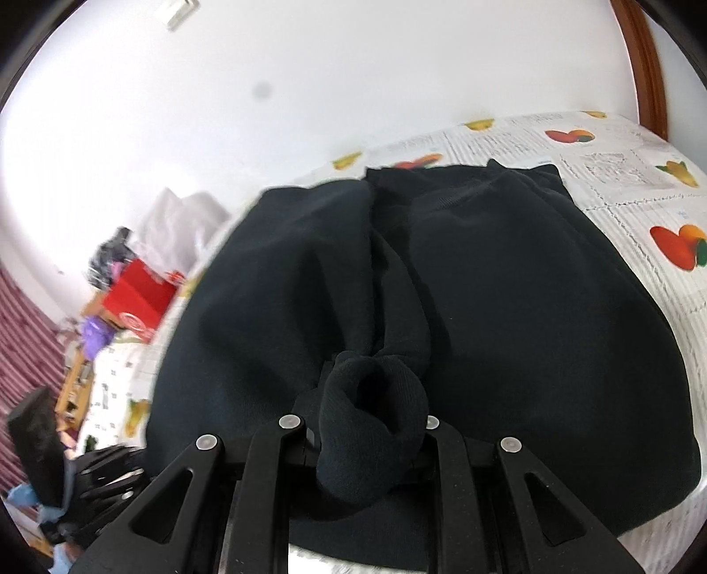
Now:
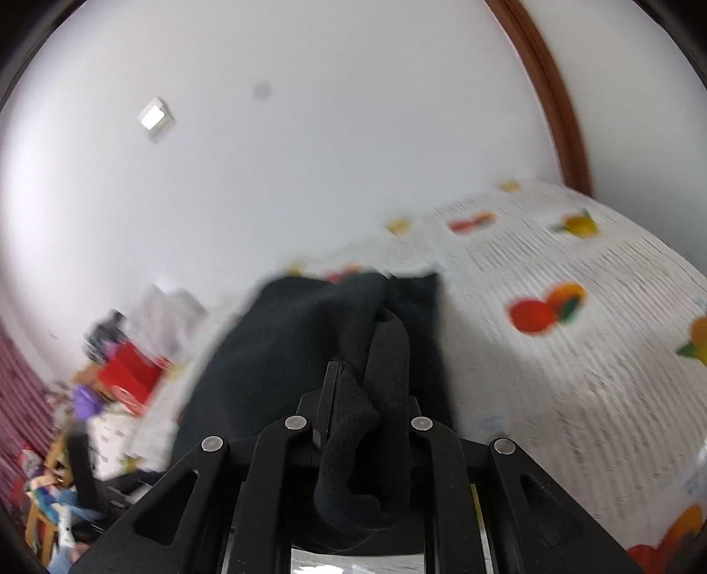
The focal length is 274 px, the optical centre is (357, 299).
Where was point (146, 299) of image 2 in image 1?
[158, 205]
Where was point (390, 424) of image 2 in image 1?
on the gripper
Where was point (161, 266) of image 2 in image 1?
[175, 168]
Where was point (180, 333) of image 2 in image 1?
[197, 239]
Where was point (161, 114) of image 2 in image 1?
[182, 2]
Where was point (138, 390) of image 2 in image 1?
[147, 314]
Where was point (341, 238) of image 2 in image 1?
[403, 130]
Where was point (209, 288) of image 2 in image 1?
[233, 187]
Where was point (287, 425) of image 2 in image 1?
on the gripper
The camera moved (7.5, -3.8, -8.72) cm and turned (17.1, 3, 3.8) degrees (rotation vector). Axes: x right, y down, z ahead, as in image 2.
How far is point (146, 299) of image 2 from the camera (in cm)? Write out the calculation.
Match in image 1: (158, 205)
Lens distortion: too large to triangulate
Depth by eye ≈ 58.5 cm
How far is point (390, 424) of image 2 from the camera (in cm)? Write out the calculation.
Match in image 1: it moves with the camera, so can't triangulate
Depth by eye ≈ 7.7 cm
